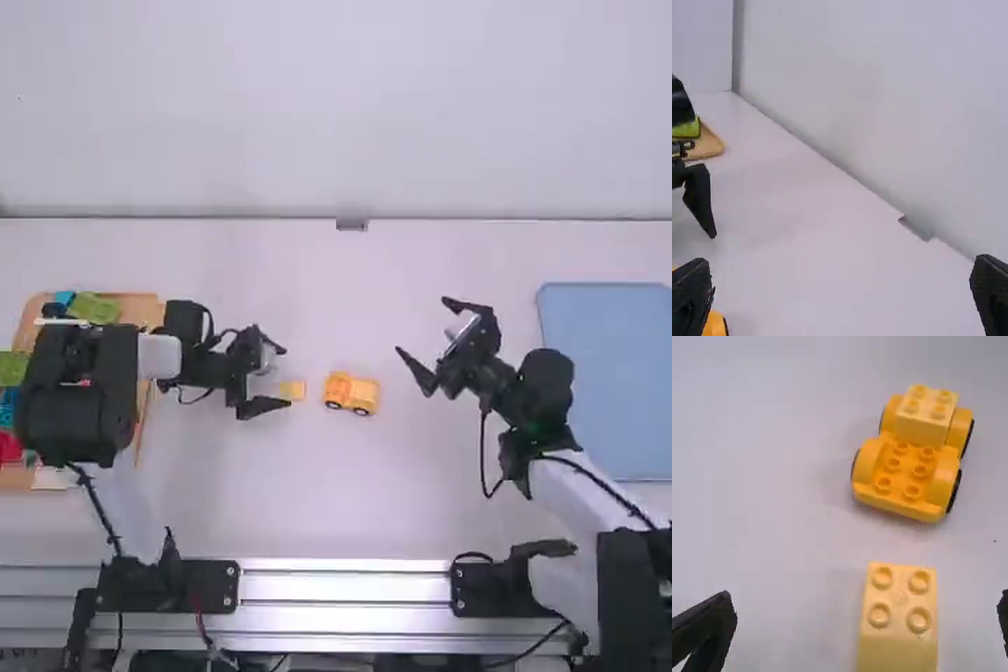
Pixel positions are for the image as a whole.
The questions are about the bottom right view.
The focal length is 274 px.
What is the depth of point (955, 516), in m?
0.165
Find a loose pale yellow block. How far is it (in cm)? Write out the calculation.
Location: (899, 644)
Opposite edges: (861, 616), (937, 616)
Span in pixels = 937 - 861 = 76 px
Actual span ~ 3.1 cm
Distance from the camera = focal length * actual span / span in pixels = 274 * 3.1 / 76 = 11.2 cm
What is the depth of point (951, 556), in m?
0.150
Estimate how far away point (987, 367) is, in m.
0.261
